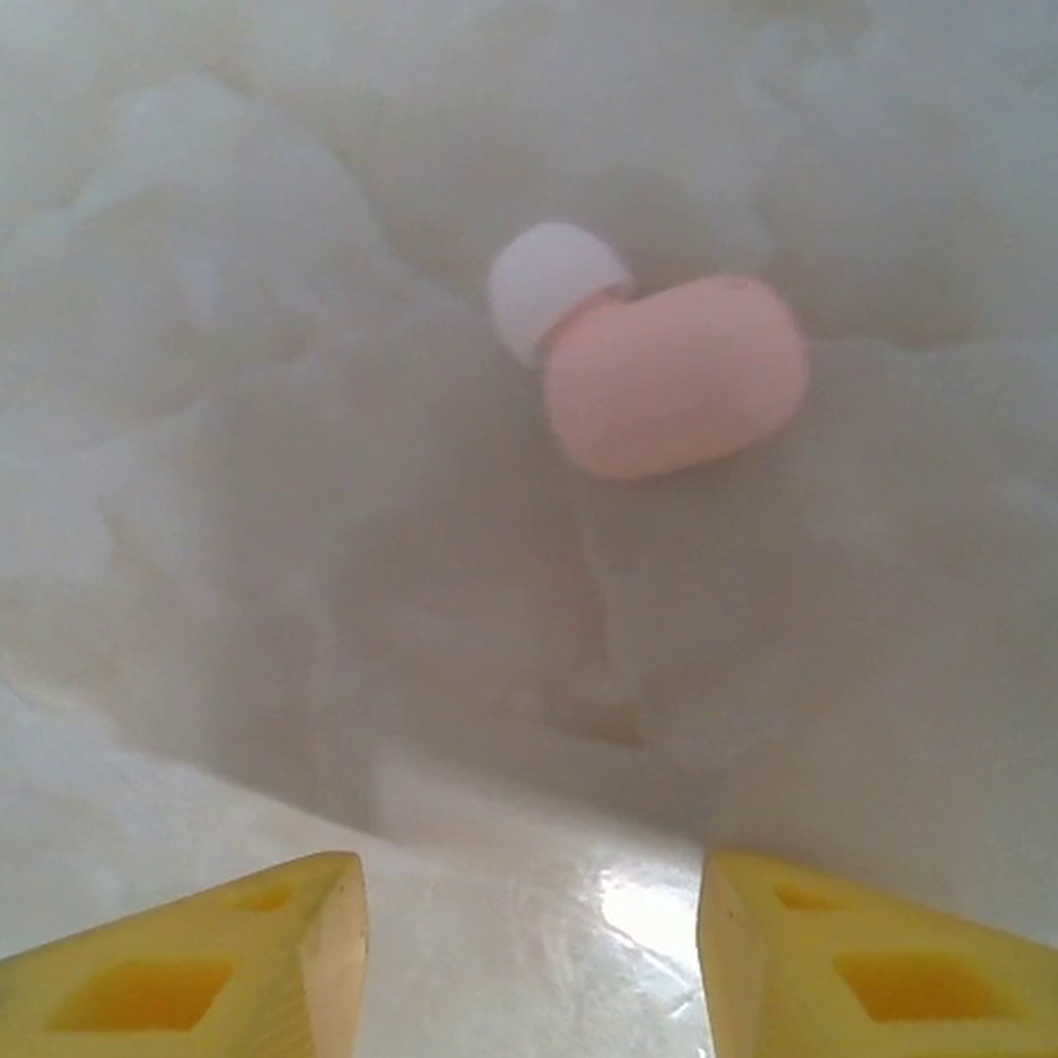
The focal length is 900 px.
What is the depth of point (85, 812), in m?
0.113
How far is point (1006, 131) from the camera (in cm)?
7.1
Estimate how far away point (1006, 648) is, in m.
0.080
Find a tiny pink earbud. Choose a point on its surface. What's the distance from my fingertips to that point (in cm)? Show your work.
Where the fingertips would meet: pixel (535, 895), depth ≈ 9.3 cm
Tiny pink earbud: pixel (678, 377), depth ≈ 8.2 cm
Forward = object depth - fingertip depth = 8.2 - 9.3 = -1.1 cm
Right of the fingertips ≈ 1.3 cm
Down from the fingertips ≈ -5.2 cm
Total distance = √(forward² + right² + down²) = √((-1.1)² + 1.3² + (-5.2)²) = 5.5 cm
